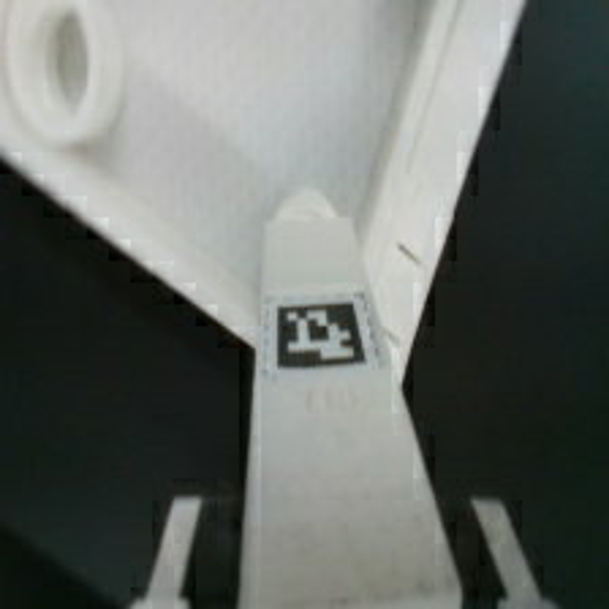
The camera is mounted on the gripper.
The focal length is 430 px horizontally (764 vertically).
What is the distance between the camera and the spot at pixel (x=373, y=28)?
7.1 in.
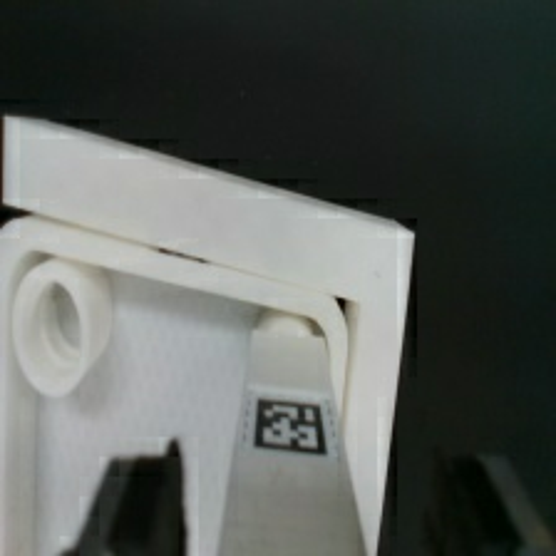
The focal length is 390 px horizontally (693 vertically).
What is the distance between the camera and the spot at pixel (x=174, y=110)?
7.2 in.
